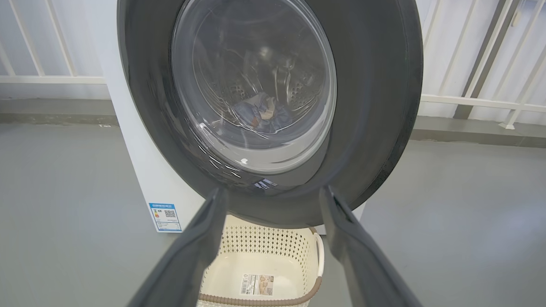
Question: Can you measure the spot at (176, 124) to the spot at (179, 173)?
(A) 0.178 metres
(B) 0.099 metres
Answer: (B)

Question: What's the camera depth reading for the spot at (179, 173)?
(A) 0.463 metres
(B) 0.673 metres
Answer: (A)

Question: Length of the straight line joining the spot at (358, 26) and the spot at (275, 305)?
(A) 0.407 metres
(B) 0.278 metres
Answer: (A)

